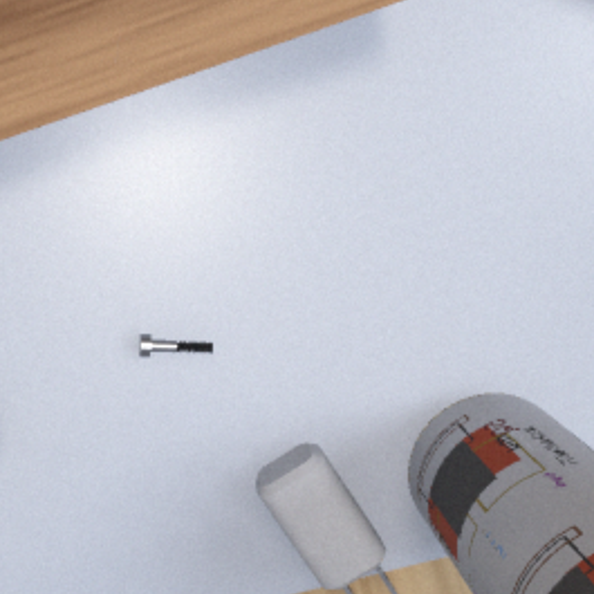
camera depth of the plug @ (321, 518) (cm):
30.6
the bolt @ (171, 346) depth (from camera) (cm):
30.2
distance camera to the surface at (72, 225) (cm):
29.5
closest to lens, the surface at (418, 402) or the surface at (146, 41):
surface at (146, 41)
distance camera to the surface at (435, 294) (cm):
31.7
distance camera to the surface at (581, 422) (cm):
33.5
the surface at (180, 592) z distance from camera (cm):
32.6
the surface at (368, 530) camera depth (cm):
31.2
